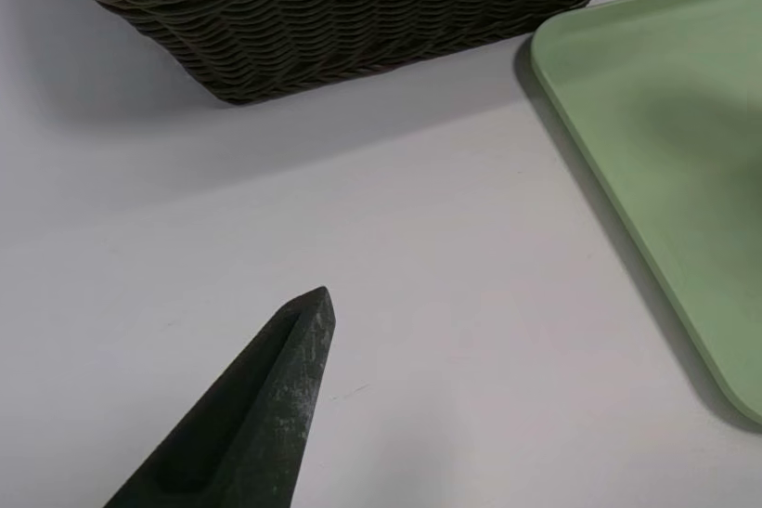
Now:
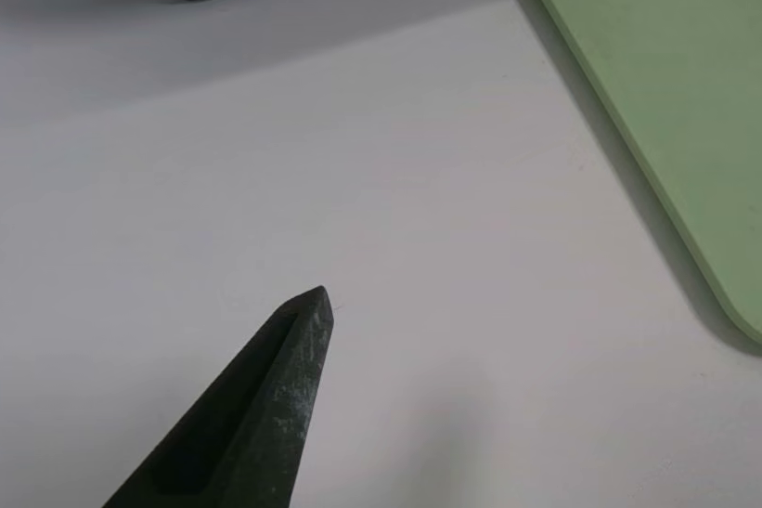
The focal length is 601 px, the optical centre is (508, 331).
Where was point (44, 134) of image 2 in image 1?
[104, 225]
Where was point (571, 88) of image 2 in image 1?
[580, 182]
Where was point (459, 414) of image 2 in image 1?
[478, 488]
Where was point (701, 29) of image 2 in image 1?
[698, 126]
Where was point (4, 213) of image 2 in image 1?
[67, 298]
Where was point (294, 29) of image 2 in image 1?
[329, 128]
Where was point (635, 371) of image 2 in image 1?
[641, 447]
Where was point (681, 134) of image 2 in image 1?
[682, 224]
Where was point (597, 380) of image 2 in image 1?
[605, 456]
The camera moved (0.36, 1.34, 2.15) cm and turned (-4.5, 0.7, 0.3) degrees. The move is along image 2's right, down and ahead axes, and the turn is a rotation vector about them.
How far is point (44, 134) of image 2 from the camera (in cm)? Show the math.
Match in image 1: (104, 225)
Lens distortion: too large to triangulate
Depth by eye ≈ 25.9 cm
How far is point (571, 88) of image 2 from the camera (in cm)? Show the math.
Match in image 1: (580, 182)
Lens distortion: small
Corrected for the turn = (580, 182) rotated by (4.5, -0.7, -0.3) degrees = (573, 131)
Shift in y = 131 - 88 = 43 px
Pixels from centre = 131 - 331 = -200 px
Depth = (focal length · move down - pixels from centre · move ahead) / shift = (601 · 1.34 - (-200) · 2.15) / 43 = (805.34 - (-430)) / 43 = 1235.34 / 43 = 28.7 cm
